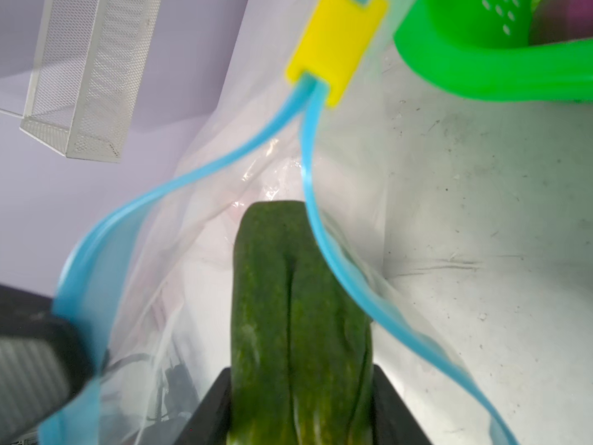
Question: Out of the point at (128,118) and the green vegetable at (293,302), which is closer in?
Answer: the green vegetable at (293,302)

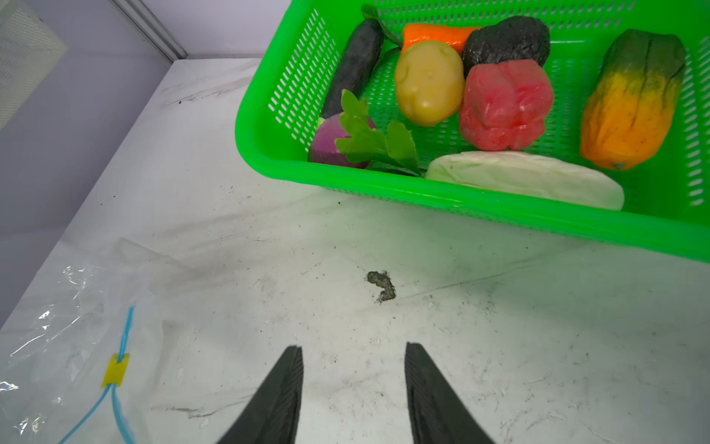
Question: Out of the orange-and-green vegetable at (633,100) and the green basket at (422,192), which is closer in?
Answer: the green basket

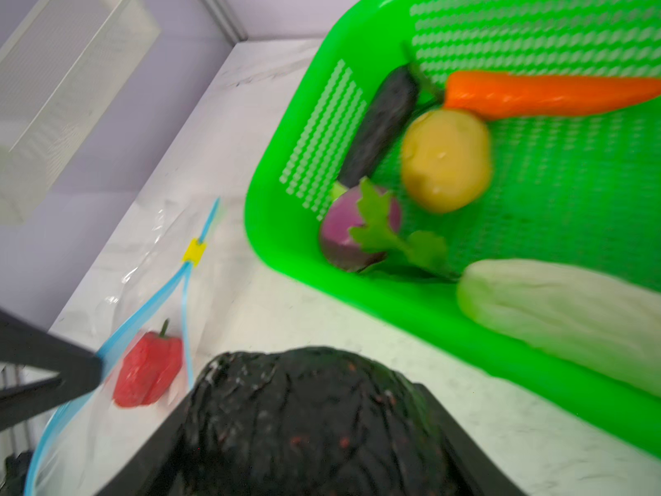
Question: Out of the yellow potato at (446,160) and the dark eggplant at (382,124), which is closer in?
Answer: the yellow potato

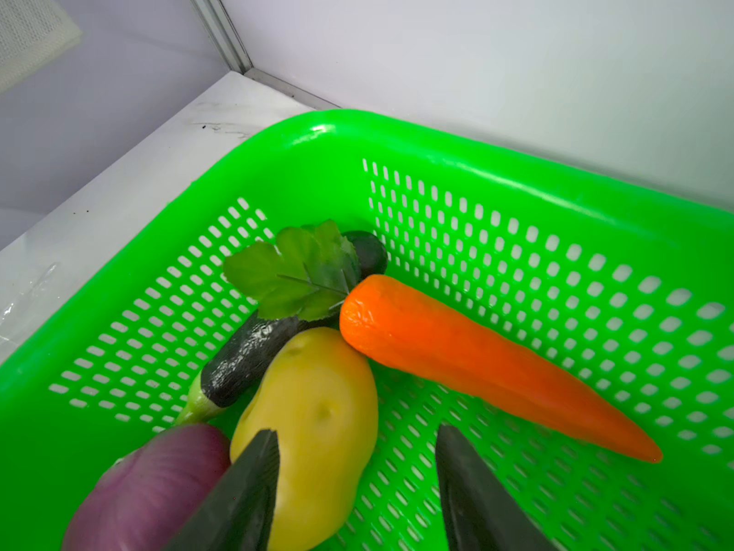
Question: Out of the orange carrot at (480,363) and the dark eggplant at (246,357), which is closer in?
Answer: the orange carrot

